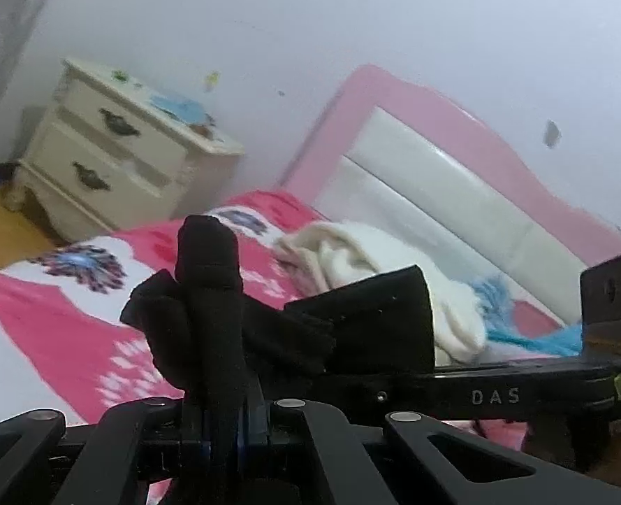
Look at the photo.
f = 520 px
Q1. Depth ordering question: the spot at (x=202, y=474) in front of the spot at (x=39, y=353) relative to the camera? Return a boolean.
A1. True

Q2. Depth ordering question: the spot at (x=109, y=498) in front of the spot at (x=253, y=182) relative to the camera? Return a boolean.
A2. True

Q3. Camera distance of the spot at (x=552, y=66), in metres?
A3. 1.52

Q4. How long would a straight line from the spot at (x=521, y=257) to the spot at (x=109, y=498) be, in metres?
A4. 1.67

